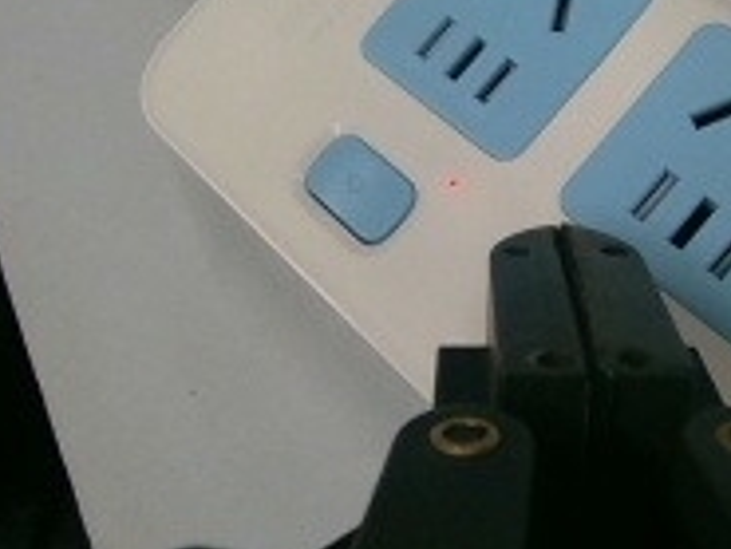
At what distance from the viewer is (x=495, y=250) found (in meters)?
0.10

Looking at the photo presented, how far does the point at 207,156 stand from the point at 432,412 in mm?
81

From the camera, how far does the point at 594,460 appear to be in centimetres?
7.2

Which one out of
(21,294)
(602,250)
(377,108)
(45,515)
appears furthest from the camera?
(45,515)

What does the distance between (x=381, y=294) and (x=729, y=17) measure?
6.2 cm

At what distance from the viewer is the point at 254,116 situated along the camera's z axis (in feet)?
0.46

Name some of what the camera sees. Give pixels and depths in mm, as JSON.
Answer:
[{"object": "small red light", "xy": [456, 179], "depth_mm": 122}, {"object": "small blue switch", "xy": [357, 187], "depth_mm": 128}]

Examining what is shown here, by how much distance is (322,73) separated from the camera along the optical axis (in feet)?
0.45

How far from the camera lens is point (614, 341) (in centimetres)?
7.4

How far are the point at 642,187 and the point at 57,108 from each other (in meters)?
0.14

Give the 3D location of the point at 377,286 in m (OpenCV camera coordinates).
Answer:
(0.002, 0.002, 0.123)

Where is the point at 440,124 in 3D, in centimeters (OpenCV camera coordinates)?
(1.1, -2.2, 12.5)

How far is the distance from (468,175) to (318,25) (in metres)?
0.04

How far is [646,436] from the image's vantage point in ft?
0.23

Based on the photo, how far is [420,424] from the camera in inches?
2.80

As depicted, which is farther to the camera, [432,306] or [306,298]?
[306,298]

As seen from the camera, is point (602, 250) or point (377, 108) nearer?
point (602, 250)

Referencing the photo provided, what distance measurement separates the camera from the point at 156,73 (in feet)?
0.49
